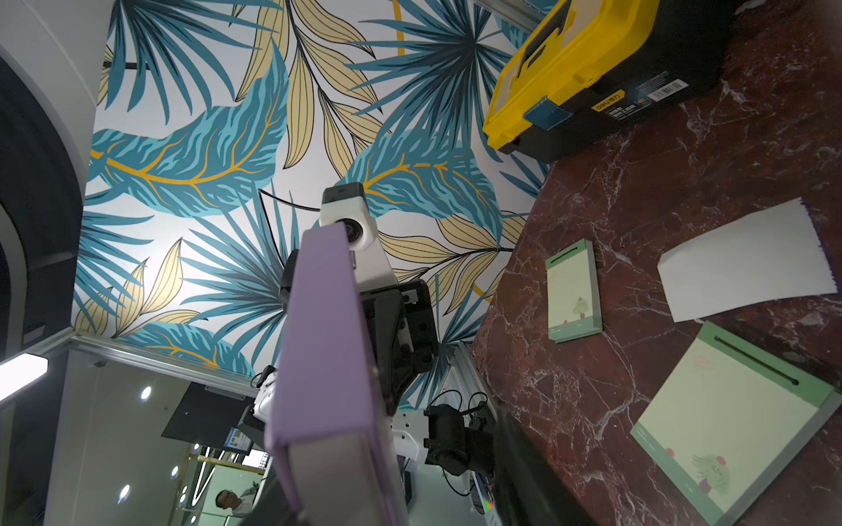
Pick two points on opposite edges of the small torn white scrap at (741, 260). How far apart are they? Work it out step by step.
Real span: about 8.3 cm
Edges: (729, 223), (755, 302)
Apparent span = sqrt((755 - 729)^2 + (302 - 223)^2) = 83 px
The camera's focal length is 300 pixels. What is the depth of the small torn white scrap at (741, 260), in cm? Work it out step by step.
Depth = focal length * real span / apparent span = 300 * 8.3 / 83 = 30.0 cm
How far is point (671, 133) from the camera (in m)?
0.42
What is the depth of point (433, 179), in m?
0.72
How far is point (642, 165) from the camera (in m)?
0.45
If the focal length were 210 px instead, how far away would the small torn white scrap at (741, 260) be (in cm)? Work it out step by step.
Depth = focal length * real span / apparent span = 210 * 8.3 / 83 = 21.0 cm
